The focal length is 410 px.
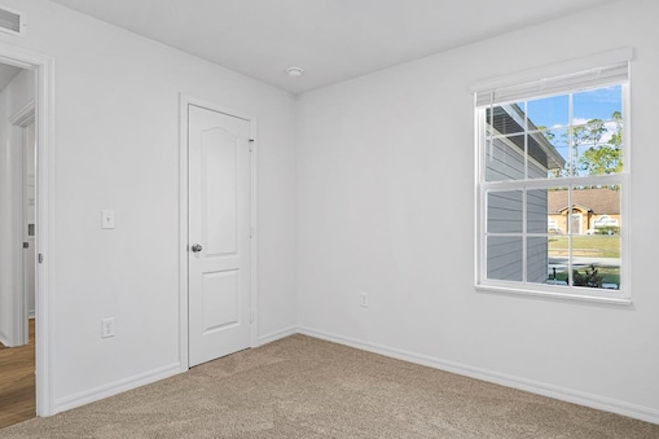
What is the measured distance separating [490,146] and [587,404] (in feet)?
6.21

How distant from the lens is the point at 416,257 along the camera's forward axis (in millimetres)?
3503

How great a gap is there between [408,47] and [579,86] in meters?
1.24

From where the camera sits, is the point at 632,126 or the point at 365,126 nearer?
the point at 632,126

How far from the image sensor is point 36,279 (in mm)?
2505

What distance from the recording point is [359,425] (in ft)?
7.87

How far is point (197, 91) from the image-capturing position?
3.44m

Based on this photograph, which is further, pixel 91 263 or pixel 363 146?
pixel 363 146

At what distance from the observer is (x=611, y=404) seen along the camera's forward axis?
2.57m

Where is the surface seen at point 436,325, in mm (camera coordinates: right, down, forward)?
(877, 868, 3360)

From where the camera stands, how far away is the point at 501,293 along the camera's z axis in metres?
3.04

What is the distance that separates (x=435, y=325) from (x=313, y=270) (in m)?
1.40

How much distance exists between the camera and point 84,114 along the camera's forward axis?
271 centimetres

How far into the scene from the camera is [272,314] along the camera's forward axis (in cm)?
411

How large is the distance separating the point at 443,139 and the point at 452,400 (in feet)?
6.41

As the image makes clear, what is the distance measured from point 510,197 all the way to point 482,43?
119 cm

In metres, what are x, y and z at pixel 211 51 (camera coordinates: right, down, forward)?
(-0.94, -1.35, 3.31)

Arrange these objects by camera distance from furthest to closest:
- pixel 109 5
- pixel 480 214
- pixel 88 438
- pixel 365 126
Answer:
pixel 365 126 > pixel 480 214 > pixel 109 5 > pixel 88 438

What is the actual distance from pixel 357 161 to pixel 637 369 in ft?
8.47

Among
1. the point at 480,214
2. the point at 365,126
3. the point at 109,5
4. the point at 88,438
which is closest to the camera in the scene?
the point at 88,438

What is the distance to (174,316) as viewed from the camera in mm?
3222

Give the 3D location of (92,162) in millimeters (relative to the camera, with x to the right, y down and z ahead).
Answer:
(-1580, -379, 2738)
